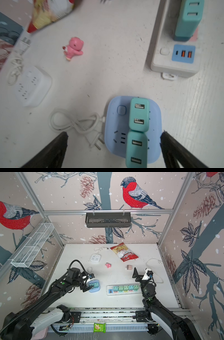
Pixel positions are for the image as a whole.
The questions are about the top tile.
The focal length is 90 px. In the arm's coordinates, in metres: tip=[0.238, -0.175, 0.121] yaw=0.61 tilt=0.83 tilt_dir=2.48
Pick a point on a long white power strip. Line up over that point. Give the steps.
Long white power strip: pixel (164, 61)
Going straight down, the gripper lands at: (126, 126)
Error right in the image ≈ 0.078 m
Error up in the image ≈ 0.109 m
Image right, in the arm's axes = (cos(yaw), sin(yaw)) = (cos(0.61), sin(0.61)) = (0.820, 0.573)
Image up, in the arm's axes = (-sin(yaw), cos(yaw)) = (-0.573, 0.820)
Move = error right × image right + error up × image up = 0.078 × (0.820, 0.573) + 0.109 × (-0.573, 0.820) = (0.002, 0.134) m
New position = tip + move = (0.238, -0.175) + (0.002, 0.134) = (0.240, -0.041) m
Distance to move = √(0.002² + 0.134²) = 0.134 m
Already lined up (within 0.02 m)? 0.134 ≥ 0.02, so no
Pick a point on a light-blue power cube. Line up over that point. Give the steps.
Light-blue power cube: pixel (116, 127)
Going straight down, the gripper lands at: (126, 126)
Error right in the image ≈ -0.019 m
Error up in the image ≈ -0.003 m
Image right, in the arm's axes = (cos(yaw), sin(yaw)) = (cos(0.61), sin(0.61)) = (0.820, 0.573)
Image up, in the arm's axes = (-sin(yaw), cos(yaw)) = (-0.573, 0.820)
Move = error right × image right + error up × image up = -0.019 × (0.820, 0.573) + (-0.003) × (-0.573, 0.820) = (-0.014, -0.013) m
New position = tip + move = (0.238, -0.175) + (-0.014, -0.013) = (0.224, -0.188) m
Distance to move = √((-0.014)² + (-0.013)²) = 0.019 m
Already lined up (within 0.02 m)? 0.019 < 0.02, so yes
